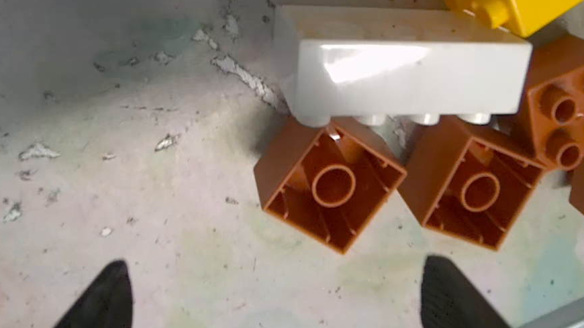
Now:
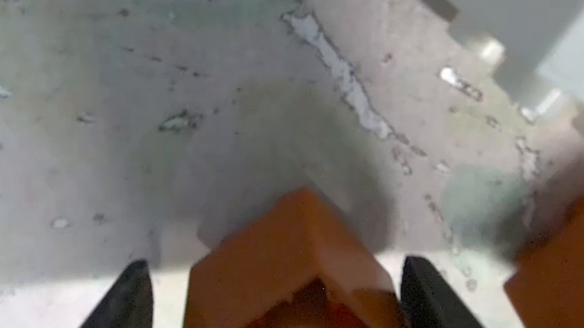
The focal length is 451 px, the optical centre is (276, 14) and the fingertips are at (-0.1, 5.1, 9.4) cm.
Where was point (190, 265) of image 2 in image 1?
[198, 237]
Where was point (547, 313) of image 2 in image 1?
[416, 192]
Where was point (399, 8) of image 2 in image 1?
[277, 37]
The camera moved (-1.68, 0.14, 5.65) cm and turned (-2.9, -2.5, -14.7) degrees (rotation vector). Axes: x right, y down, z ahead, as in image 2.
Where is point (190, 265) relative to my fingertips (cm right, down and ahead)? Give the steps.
Same point in image 1: (198, 237)
Lens distortion: small
Corrected for the turn = (198, 237) rotated by (2.9, 2.5, 14.7) degrees = (170, 184)
Shift in y = 184 - 265 = -81 px
Pixels from centre = 184 - 14 = 170 px
Depth = (focal length × move down - pixels from centre × move ahead) / shift = (451 × 0.14 - 170 × 5.65) / (-81) = (63.14 - 960.5) / (-81) = -897.36 / (-81) = 11.1 cm
Right of the camera ≈ -2.1 cm
Down from the camera ≈ 5.7 cm
Offset = (right, down, depth) - fingertips = (-2.1, 5.7, 11.1) - (-0.1, 5.1, 9.4) = (-2.0, 0.6, 1.7) cm
Would closing now pinch that exact spot? maybe
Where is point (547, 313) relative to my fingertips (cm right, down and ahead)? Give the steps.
Same point in image 1: (416, 192)
Lens distortion: small
Corrected for the turn = (416, 192) rotated by (2.9, 2.5, 14.7) degrees = (388, 200)
Shift in x = 388 - 547 = -159 px
Pixels from centre = 388 - 276 = 112 px
Depth = (focal length × move right - pixels from centre × move ahead) / shift = (451 × (-1.68) - 112 × 5.65) / (-159) = (-757.68 - 632.8) / (-159) = -1390.48 / (-159) = 8.7 cm
Right of the camera ≈ 5.3 cm
Down from the camera ≈ 5.4 cm
Offset = (right, down, depth) - fingertips = (5.3, 5.4, 8.7) - (-0.1, 5.1, 9.4) = (5.4, 0.3, -0.7) cm
Would closing now pinch that exact spot? no
